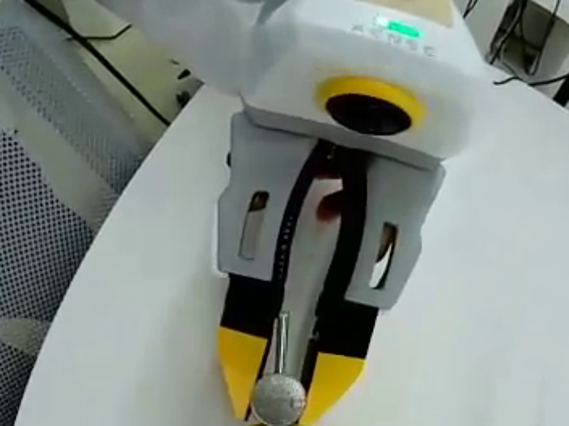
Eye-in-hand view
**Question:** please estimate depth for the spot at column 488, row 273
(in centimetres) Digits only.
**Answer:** 19.8

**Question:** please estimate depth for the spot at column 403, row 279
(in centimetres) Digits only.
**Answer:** 12.8

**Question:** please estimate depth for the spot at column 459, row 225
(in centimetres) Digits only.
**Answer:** 21.7

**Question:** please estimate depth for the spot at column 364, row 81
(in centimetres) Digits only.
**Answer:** 7.2

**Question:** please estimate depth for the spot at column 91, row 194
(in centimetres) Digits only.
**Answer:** 22.0

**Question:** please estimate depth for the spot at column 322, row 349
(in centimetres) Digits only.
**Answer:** 12.7

